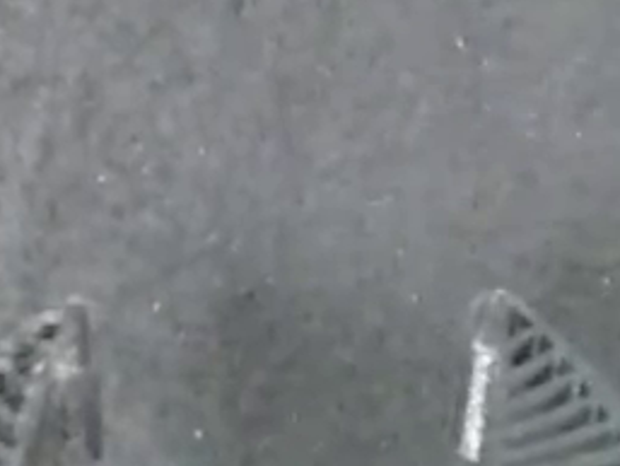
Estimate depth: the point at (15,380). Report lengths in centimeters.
11.0cm

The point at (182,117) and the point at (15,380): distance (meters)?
0.049m

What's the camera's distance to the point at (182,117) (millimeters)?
146mm

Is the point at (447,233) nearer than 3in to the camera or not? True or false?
False

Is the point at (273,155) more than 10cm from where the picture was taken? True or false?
True

